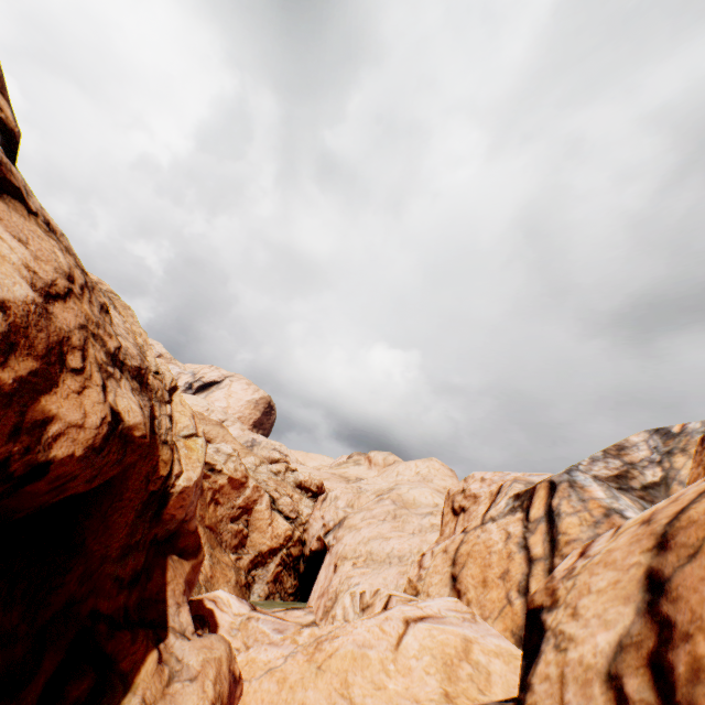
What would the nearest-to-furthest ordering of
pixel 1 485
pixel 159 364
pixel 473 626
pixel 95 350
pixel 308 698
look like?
1. pixel 1 485
2. pixel 95 350
3. pixel 308 698
4. pixel 473 626
5. pixel 159 364

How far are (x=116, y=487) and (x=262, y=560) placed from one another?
904 inches

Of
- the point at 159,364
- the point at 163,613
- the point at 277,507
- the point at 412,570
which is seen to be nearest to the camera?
the point at 163,613

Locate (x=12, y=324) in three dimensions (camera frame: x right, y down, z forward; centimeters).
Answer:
(-477, -39, 495)

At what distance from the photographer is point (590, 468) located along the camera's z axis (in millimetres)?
14336

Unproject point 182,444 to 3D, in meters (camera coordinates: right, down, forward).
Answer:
(-6.45, 3.49, 13.36)

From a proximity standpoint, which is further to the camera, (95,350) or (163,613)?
(163,613)

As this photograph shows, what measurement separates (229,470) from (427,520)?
15.3 meters

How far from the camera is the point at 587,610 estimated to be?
5.68m

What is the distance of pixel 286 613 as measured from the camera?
20.2 m

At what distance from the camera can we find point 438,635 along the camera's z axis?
38.9 feet

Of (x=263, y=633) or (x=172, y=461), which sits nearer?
(x=172, y=461)

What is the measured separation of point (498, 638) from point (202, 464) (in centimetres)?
1208

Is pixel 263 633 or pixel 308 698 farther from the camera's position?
pixel 263 633

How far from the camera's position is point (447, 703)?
9.84m

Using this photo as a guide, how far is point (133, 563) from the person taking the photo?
9781 mm

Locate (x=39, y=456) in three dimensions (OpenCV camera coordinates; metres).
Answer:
(-4.49, 1.49, 5.05)

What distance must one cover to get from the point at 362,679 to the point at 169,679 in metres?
5.90

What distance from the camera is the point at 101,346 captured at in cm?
791

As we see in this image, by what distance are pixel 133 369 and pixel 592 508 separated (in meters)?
14.9

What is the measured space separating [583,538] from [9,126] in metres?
19.2

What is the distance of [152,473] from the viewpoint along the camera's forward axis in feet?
34.1

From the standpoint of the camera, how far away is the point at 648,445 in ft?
47.4
